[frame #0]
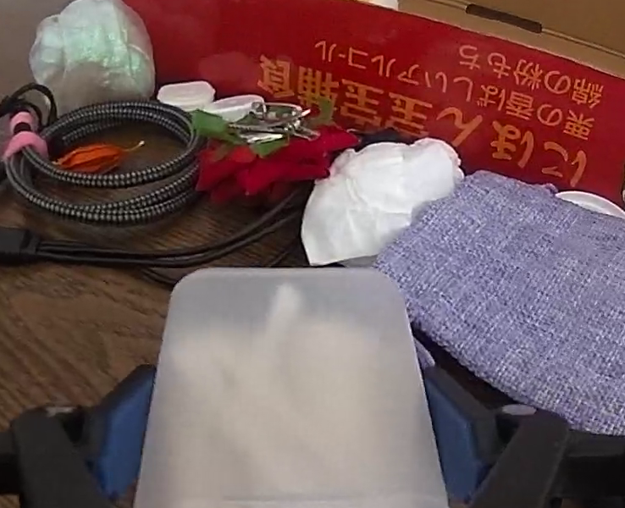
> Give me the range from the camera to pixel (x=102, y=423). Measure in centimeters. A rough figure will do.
10 cm.
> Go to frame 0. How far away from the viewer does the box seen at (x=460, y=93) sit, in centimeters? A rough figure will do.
25 cm.
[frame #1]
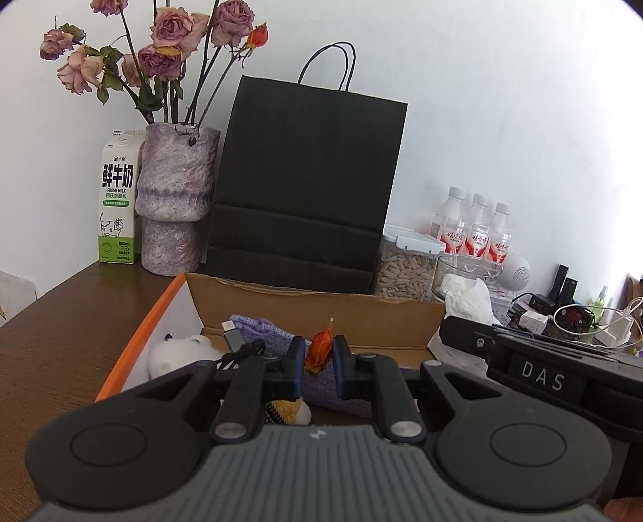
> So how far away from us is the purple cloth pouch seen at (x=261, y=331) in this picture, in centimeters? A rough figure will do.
20 cm.
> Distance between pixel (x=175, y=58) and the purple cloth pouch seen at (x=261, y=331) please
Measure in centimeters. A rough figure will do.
34 cm.
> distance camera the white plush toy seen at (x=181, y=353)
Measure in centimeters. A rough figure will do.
18 cm.
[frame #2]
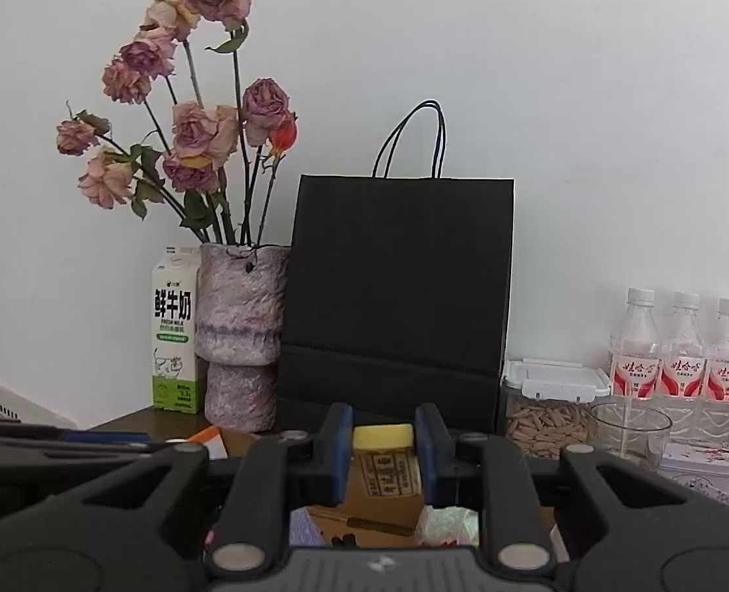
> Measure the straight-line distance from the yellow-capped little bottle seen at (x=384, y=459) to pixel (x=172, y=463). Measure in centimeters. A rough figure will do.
6 cm.
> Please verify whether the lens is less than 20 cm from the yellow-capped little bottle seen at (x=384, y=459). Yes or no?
Yes.
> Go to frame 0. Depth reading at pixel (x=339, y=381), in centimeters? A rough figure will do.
11 cm.
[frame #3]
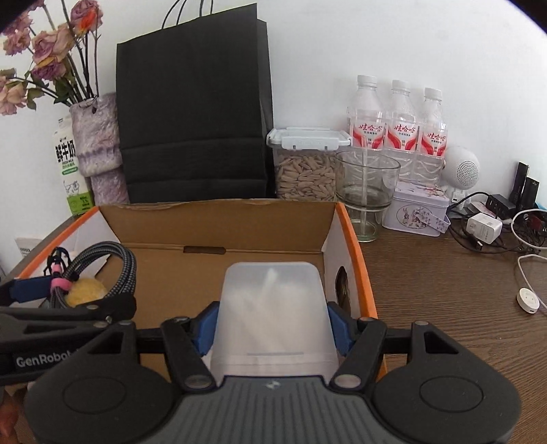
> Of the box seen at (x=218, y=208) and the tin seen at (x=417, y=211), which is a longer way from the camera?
The tin.
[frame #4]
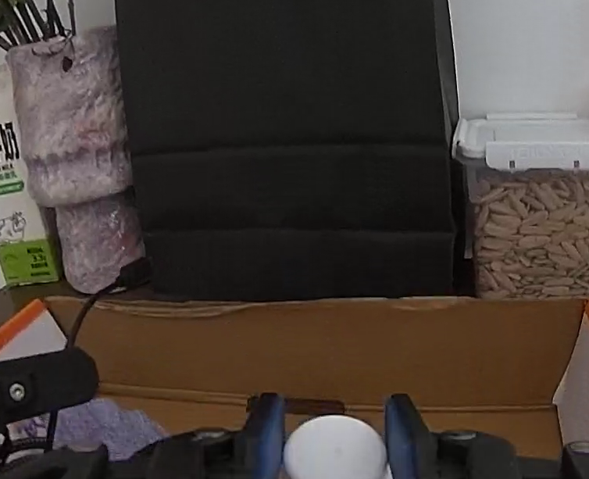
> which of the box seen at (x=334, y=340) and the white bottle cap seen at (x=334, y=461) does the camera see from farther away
The box.
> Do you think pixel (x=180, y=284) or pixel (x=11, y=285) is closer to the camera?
Pixel (x=180, y=284).
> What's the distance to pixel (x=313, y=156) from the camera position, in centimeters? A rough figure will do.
41 cm.
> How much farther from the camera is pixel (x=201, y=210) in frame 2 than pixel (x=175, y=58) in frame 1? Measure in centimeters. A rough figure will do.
32 cm.
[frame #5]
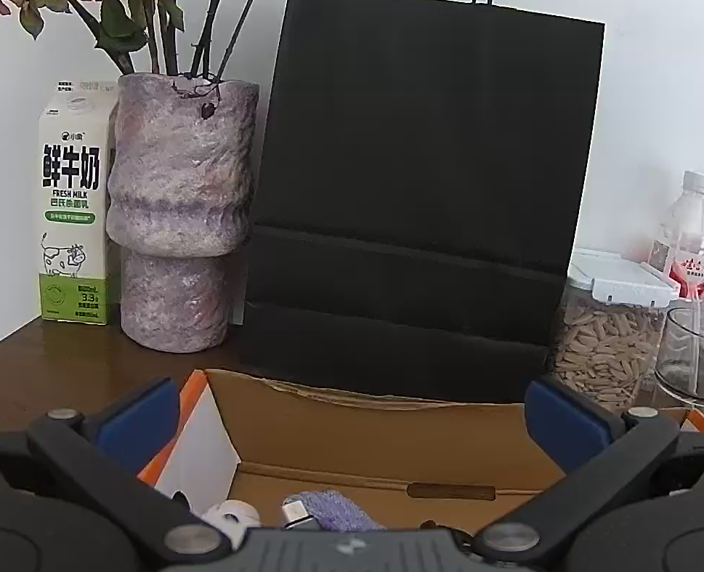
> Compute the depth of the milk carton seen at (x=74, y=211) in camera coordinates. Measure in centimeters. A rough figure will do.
46 cm.
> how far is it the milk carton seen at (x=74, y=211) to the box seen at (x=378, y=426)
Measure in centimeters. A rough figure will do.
34 cm.
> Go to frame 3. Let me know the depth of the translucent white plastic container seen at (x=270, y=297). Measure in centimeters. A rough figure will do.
12 cm.
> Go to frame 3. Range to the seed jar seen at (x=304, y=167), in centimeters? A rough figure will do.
35 cm.
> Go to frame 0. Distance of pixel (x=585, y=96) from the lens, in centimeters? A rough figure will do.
22 cm.
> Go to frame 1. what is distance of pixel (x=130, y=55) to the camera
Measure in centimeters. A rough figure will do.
33 cm.
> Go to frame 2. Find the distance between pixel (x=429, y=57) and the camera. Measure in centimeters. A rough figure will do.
60 cm.
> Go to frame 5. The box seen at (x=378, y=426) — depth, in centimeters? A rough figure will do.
32 cm.
